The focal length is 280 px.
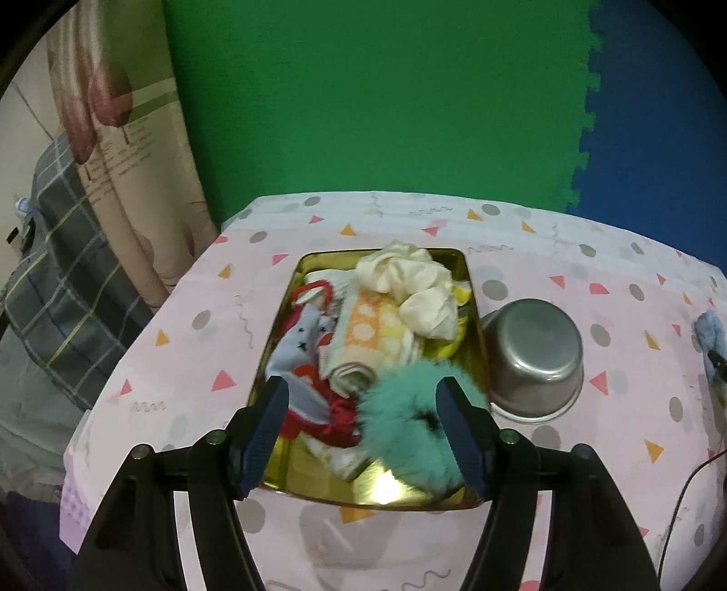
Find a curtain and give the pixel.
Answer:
[118, 150]

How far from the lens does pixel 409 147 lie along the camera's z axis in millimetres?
403

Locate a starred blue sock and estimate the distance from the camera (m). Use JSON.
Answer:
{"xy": [305, 337], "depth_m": 0.202}

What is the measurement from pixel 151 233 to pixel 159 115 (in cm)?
22.5

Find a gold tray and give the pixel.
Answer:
(475,291)

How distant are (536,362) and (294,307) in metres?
0.210

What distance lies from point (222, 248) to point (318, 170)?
22.7 cm

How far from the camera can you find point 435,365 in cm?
17.1

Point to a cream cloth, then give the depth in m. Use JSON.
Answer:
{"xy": [409, 284], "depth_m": 0.196}

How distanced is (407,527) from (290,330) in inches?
6.81

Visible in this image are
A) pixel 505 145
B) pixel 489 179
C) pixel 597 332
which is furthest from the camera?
pixel 489 179

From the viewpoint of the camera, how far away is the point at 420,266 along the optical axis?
0.641 ft

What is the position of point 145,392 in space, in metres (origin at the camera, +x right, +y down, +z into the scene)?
(-0.264, 0.102, 0.255)

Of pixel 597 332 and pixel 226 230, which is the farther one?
pixel 226 230

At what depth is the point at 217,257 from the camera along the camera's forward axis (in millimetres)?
413

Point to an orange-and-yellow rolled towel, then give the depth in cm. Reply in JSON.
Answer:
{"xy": [368, 337], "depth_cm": 17.9}

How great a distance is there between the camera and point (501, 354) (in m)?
0.203

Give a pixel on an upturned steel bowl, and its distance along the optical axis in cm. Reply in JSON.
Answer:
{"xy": [532, 355], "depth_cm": 19.2}

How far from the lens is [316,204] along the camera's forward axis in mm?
472

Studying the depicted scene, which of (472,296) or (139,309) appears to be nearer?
(472,296)

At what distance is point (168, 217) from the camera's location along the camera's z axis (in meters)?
0.401

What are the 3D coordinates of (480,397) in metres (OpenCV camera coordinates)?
(0.074, 0.055, 0.159)

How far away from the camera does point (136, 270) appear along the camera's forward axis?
1.290ft
